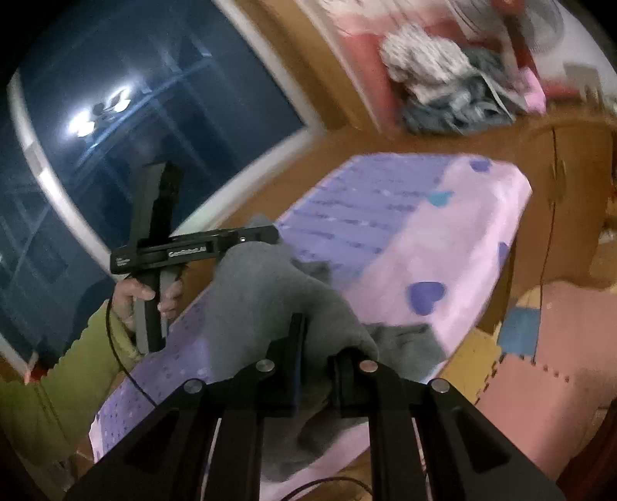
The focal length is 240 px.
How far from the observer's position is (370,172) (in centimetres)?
47.8

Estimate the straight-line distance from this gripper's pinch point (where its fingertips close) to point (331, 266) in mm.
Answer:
207

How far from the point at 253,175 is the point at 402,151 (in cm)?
38.3

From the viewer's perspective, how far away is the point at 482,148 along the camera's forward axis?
346 mm

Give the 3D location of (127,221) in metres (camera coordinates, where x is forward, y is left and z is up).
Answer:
(0.448, 0.457, 0.097)

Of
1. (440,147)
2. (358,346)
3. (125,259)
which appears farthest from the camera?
(440,147)

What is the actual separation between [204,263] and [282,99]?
0.50 m

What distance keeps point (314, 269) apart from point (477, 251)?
0.682 feet

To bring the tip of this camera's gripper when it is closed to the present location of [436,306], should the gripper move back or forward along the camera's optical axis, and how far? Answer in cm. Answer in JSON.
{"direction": "forward", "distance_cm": 7.5}

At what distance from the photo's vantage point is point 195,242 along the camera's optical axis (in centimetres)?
18.4

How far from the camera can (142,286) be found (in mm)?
184

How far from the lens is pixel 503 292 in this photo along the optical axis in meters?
0.58

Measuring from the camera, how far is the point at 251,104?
0.53 m

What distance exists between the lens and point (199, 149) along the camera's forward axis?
50.0cm

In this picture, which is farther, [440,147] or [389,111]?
[389,111]

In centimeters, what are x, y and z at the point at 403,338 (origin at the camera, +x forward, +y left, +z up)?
(18.9, -8.1, -6.9)

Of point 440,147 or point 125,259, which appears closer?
point 125,259

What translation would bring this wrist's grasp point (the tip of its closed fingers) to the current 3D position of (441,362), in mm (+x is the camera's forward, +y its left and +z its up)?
(40, -112, -52)

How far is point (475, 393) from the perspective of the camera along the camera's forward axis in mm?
636

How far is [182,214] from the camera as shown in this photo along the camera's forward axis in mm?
526

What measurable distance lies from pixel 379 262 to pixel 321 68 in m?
0.54

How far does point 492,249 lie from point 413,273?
0.336 feet

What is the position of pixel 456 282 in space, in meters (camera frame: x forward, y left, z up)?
(0.209, -0.147, -0.023)

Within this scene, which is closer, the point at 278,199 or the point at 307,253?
the point at 307,253

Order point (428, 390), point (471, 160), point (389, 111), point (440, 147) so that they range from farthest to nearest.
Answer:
point (389, 111)
point (440, 147)
point (471, 160)
point (428, 390)

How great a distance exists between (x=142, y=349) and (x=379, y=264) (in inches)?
11.66

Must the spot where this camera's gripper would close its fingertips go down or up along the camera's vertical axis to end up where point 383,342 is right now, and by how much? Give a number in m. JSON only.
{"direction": "down", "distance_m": 0.038}
